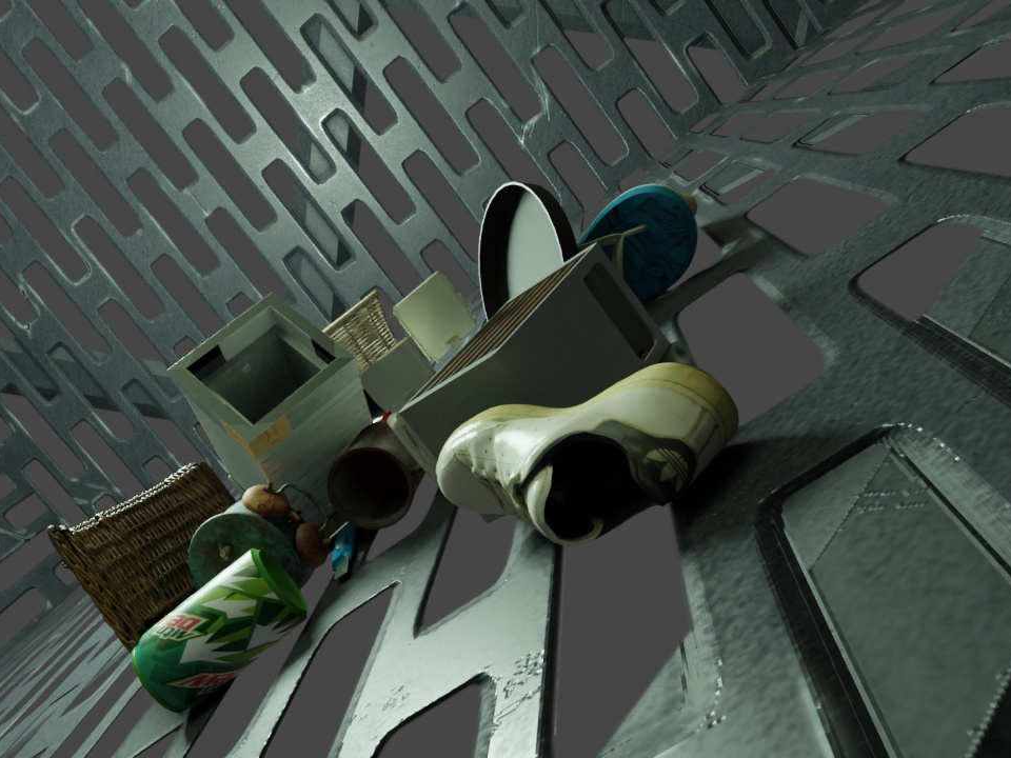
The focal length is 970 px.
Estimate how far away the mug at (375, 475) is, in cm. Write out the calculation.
Edges: (348, 448), (400, 520)
True size across the view ≈ 9.5 cm
Size in pixels = √((400 − 348)² + (520 − 448)²) = 89 px
Depth = focal length × true size ÷ size in pixels = 970 × 9.5 ÷ 89 = 103.5 cm
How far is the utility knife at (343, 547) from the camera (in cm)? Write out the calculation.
Edges: (347, 522), (338, 579)
True size across the view ≈ 6.1 cm
Size in pixels = √((347 − 338)² + (579 − 522)²) = 58 px
Depth = focal length × true size ÷ size in pixels = 970 × 6.1 ÷ 58 = 102.0 cm
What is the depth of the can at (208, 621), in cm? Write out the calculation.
Edges: (145, 689), (289, 577)
True size across the view ≈ 16.8 cm
Size in pixels = √((289 − 145)² + (689 − 577)²) = 182 px
Depth = focal length × true size ÷ size in pixels = 970 × 16.8 ÷ 182 = 89.5 cm
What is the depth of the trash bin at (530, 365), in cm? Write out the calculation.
Edges: (410, 453), (634, 296)
True size across the view ≈ 23.3 cm
Size in pixels = √((634 − 410)² + (453 − 296)²) = 274 px
Depth = focal length × true size ÷ size in pixels = 970 × 23.3 ÷ 274 = 82.5 cm
